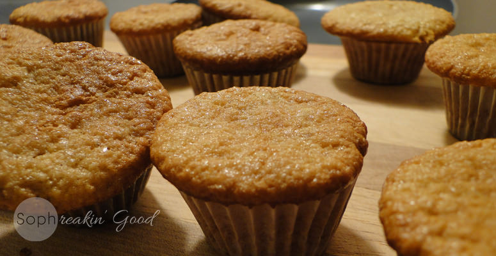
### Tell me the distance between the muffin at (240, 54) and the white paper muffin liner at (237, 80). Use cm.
roughly 1.5 cm

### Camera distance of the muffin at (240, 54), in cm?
roughly 30.0 cm

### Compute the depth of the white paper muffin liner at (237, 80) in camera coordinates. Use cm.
roughly 30.7 cm

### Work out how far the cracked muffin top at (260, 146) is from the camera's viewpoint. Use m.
roughly 0.208 m

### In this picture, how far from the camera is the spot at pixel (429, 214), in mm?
roughly 182 mm

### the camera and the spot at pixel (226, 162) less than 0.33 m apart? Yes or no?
yes

